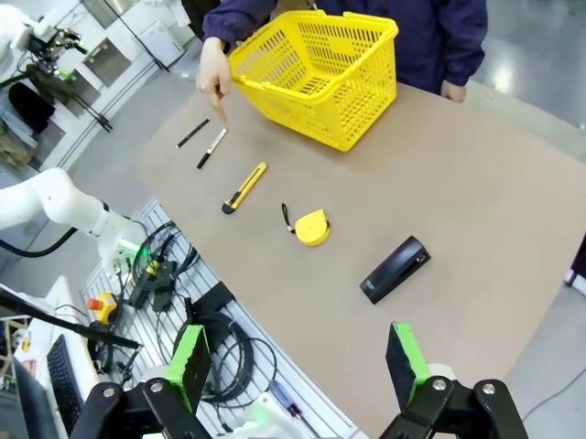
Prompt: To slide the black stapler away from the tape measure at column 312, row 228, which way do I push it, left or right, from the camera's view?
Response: right

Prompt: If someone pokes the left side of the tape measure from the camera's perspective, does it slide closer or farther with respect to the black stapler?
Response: closer

